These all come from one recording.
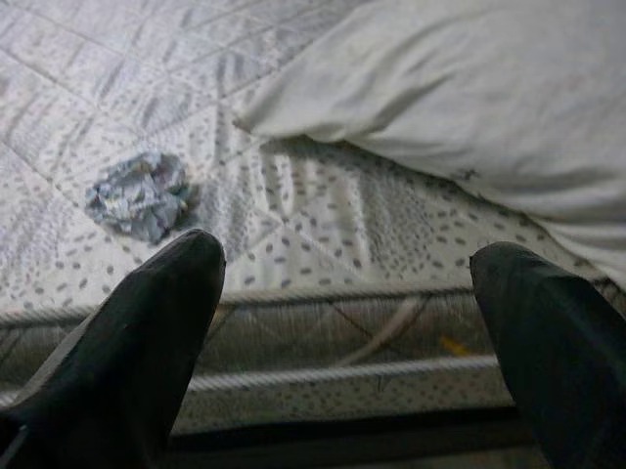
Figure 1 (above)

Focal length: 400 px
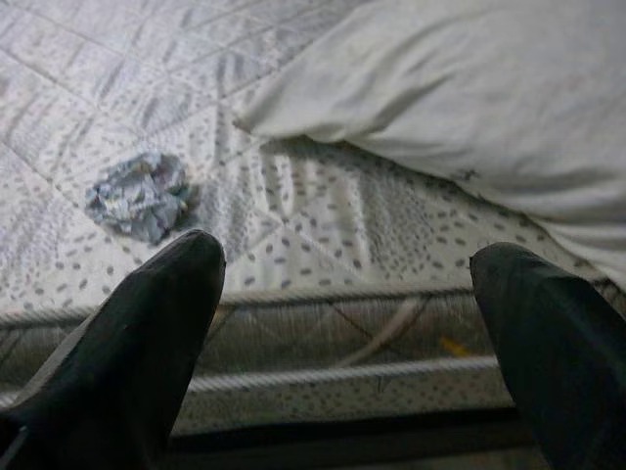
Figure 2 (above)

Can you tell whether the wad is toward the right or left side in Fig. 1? left
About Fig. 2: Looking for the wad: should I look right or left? left
